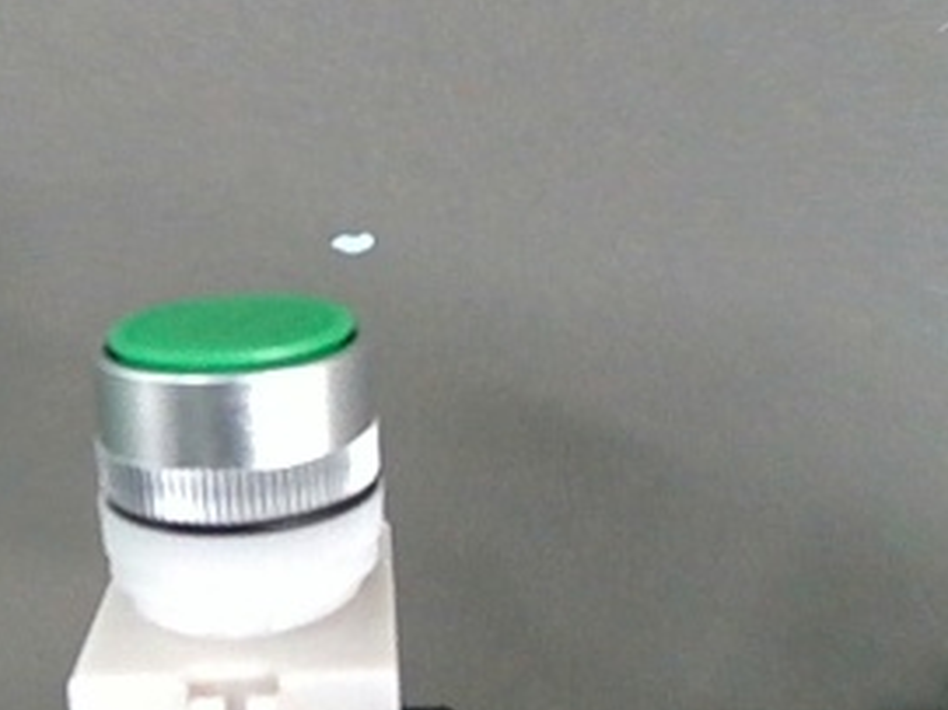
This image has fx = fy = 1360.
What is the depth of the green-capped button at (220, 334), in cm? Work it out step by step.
Actual size ≈ 2.4 cm
Opposite edges: (110, 334), (355, 334)
Apparent size = 355 - 110 = 245 px
Distance = focal length · actual size / apparent size = 1360 · 2.4 / 245 = 13.3 cm
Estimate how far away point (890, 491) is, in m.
0.248
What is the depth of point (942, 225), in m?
0.235
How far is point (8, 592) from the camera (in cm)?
25.3
